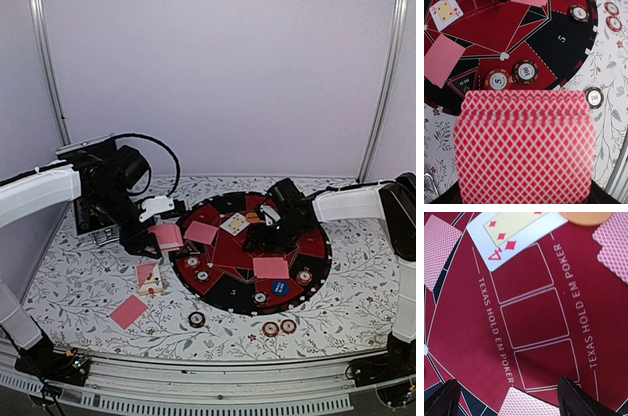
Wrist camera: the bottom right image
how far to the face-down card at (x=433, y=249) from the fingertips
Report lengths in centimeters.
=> 16.7
